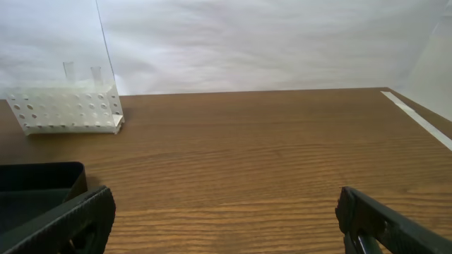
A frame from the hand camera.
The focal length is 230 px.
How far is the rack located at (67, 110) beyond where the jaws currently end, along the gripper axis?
28.6 centimeters ahead.
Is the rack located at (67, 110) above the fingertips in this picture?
Yep.
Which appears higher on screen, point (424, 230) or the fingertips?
The fingertips are higher in the picture.
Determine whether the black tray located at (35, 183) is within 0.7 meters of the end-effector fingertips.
yep
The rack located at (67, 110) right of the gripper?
nope
